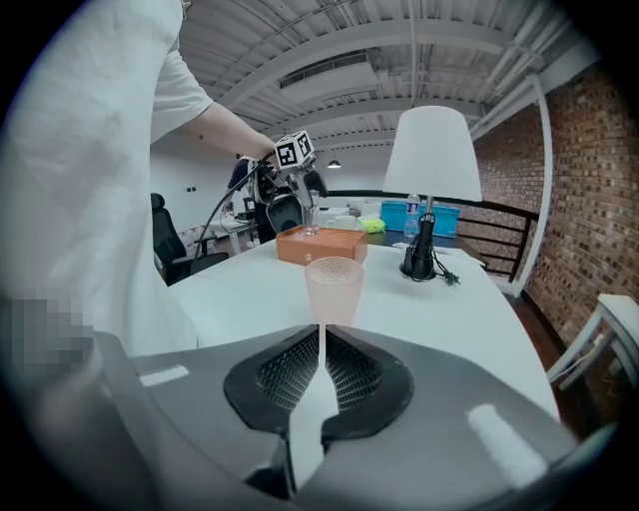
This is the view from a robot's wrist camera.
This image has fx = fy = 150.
Operator: Find a frosted pink cup. Give the pixel, then the depth in cm.
Robot: (333, 288), 16 cm
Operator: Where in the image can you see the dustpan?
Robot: No dustpan in view, so I can't say.
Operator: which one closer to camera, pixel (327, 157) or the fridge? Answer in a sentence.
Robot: The camera can't see the fridge from here.
